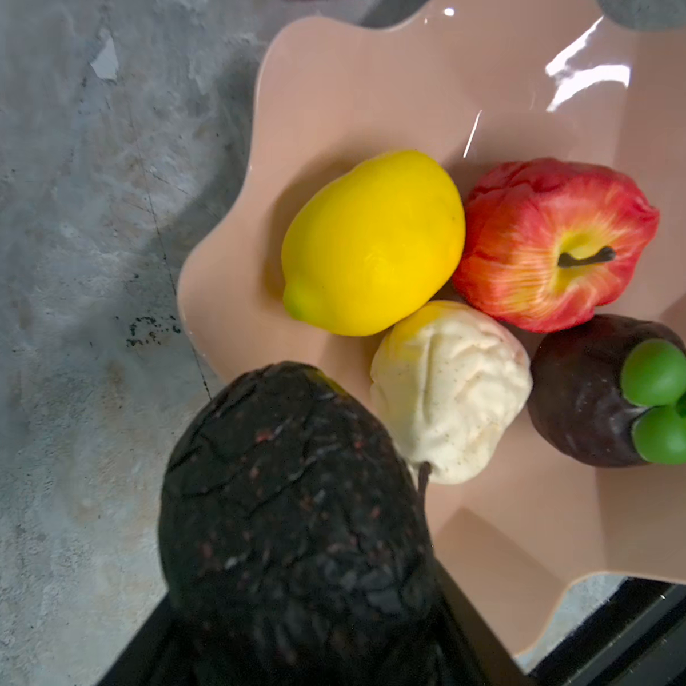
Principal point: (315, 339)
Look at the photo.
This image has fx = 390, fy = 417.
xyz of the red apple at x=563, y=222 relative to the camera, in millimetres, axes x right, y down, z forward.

(90, -43, 135)

